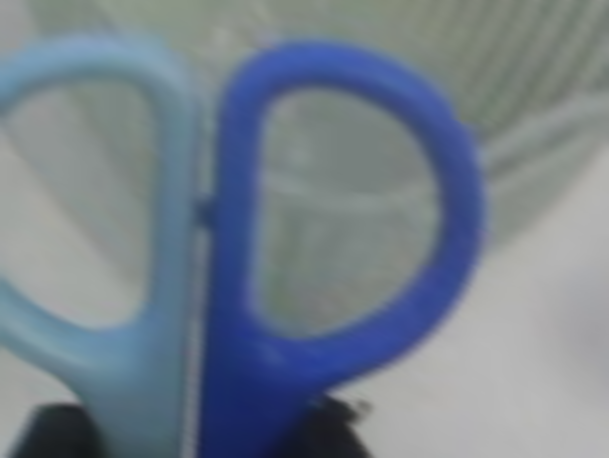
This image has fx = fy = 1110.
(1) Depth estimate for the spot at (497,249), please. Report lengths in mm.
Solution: Around 383 millimeters.
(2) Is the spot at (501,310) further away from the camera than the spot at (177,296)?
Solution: Yes.
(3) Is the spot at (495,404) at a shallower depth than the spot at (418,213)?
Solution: No.
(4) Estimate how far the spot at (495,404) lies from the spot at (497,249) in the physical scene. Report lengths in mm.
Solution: About 54 millimeters apart.
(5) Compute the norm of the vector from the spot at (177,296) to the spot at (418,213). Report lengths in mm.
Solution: About 193 millimeters apart.
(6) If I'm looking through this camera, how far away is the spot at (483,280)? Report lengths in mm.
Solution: I'd say 387 millimeters.
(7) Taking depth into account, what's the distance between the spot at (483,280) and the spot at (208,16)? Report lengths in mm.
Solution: Just about 152 millimeters.
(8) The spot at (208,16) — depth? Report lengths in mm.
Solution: Somewhere near 442 millimeters.
